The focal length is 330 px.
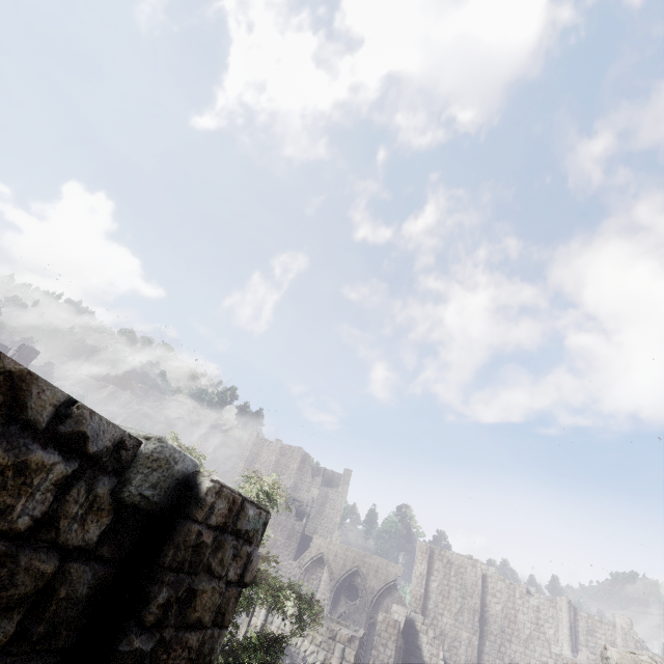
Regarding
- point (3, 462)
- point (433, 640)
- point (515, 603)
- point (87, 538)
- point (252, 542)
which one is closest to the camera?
point (3, 462)

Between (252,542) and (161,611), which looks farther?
(252,542)

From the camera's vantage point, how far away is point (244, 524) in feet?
10.6

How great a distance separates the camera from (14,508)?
5.86ft

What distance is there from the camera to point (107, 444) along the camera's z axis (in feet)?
7.36

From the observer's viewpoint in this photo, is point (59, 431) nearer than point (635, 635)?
Yes

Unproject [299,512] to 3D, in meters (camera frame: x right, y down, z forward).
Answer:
(-5.22, 28.77, 53.06)

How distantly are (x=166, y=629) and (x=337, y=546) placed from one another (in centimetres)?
4060

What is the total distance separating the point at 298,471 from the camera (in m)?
60.3

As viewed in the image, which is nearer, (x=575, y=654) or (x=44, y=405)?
(x=44, y=405)

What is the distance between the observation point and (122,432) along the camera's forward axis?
2340 millimetres

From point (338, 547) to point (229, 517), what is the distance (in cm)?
4035

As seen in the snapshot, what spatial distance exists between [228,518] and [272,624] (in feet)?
69.2

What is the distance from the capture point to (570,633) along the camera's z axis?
1355 inches

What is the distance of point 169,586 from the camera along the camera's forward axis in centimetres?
242

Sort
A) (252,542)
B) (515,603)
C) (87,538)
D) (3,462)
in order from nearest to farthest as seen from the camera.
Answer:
(3,462) < (87,538) < (252,542) < (515,603)

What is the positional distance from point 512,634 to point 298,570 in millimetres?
20705

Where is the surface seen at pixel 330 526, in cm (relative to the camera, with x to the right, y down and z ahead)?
(-26, 3234, 5519)

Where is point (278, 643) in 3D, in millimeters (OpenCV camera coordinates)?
(-1301, 7593, 8086)

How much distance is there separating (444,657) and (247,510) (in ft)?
130

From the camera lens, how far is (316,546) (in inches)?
1459

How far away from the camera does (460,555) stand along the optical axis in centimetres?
3400

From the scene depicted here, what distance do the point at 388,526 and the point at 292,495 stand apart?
27.6m
